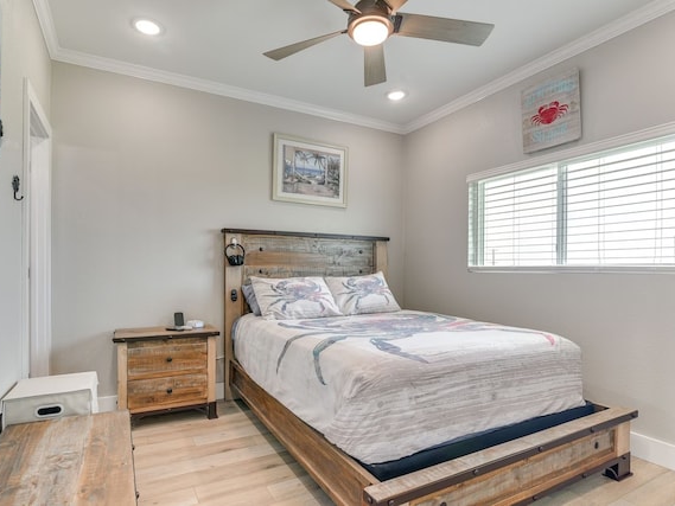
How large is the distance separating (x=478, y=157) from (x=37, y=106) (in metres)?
3.30

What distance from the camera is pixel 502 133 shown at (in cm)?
329

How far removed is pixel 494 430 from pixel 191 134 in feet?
10.0

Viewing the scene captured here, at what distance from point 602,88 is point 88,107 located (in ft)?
12.1

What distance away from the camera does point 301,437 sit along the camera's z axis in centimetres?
196

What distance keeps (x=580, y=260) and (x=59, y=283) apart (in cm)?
374

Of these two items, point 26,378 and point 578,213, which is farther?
point 578,213

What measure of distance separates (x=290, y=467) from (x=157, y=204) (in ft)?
7.28

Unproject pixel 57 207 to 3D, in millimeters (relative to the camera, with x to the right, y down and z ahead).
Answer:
(-2051, -330, 2743)

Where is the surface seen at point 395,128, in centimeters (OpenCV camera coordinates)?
(64, -139, 433)

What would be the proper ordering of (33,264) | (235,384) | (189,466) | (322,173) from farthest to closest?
(322,173), (235,384), (33,264), (189,466)

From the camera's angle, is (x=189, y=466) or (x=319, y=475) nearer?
(x=319, y=475)

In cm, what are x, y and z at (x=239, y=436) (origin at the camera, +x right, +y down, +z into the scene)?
(-66, 123, 256)

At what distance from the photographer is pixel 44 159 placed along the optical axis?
265cm

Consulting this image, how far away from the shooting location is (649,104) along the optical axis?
2405mm

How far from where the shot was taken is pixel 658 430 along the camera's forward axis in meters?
2.34

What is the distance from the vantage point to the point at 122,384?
2588 millimetres

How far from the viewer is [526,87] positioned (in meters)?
3.09

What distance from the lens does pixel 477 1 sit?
7.62 ft

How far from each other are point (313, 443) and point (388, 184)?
3.08m

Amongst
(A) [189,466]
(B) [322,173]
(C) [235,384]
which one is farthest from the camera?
(B) [322,173]

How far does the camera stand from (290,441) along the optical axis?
2097mm

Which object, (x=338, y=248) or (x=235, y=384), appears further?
(x=338, y=248)
